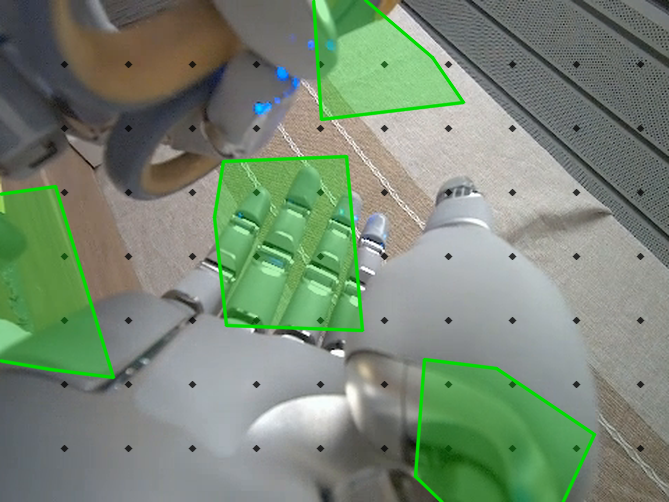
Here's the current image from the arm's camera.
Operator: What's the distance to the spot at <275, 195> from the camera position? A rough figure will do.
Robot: 62 cm
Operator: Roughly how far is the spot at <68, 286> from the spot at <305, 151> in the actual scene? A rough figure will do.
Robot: 45 cm
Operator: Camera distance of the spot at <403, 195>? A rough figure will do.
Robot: 62 cm
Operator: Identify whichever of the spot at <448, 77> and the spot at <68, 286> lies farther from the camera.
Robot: the spot at <448, 77>
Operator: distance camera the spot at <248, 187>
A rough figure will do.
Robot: 63 cm
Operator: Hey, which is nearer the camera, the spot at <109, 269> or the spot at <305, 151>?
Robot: the spot at <109, 269>
